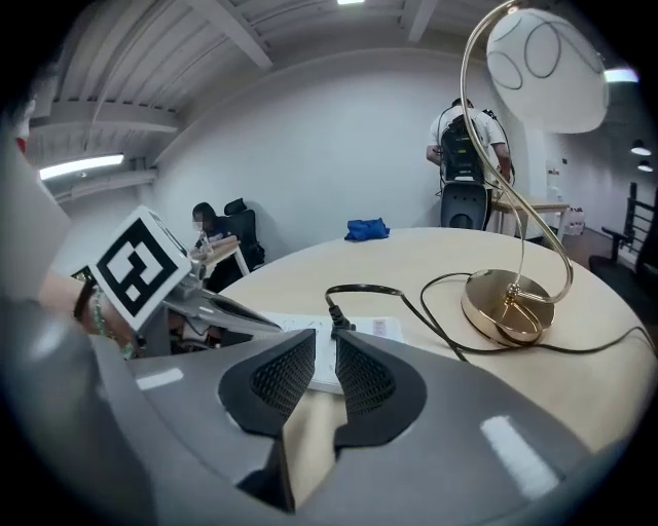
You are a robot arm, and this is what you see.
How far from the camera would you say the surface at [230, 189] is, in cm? 166.6 centimetres
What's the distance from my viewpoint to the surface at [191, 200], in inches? 69.7 inches
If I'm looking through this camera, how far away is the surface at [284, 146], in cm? 141.9 centimetres
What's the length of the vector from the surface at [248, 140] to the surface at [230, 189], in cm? 63.5 centimetres
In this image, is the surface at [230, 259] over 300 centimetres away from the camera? nope
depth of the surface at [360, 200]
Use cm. 157.7 centimetres
